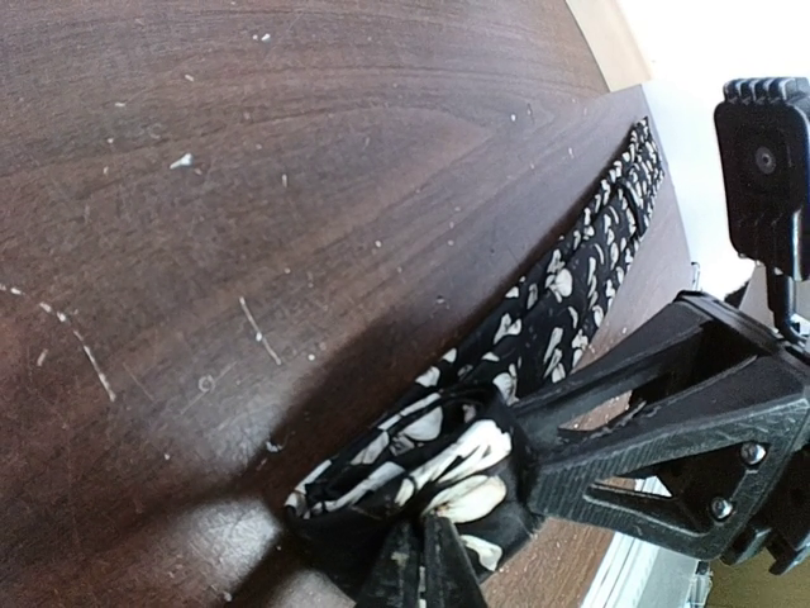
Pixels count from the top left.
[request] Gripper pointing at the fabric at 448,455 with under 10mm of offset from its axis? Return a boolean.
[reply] false
